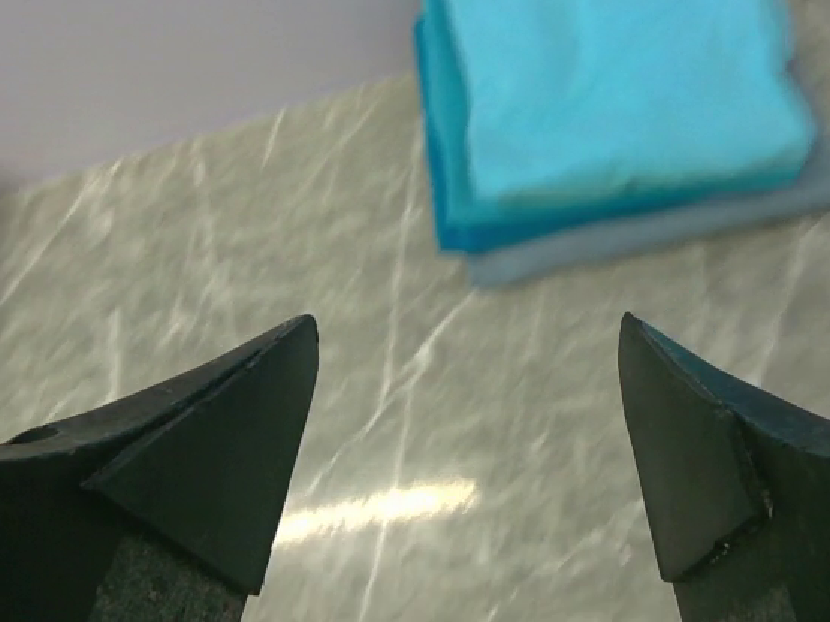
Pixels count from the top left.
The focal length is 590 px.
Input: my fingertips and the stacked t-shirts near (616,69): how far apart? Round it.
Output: Around 29 cm.
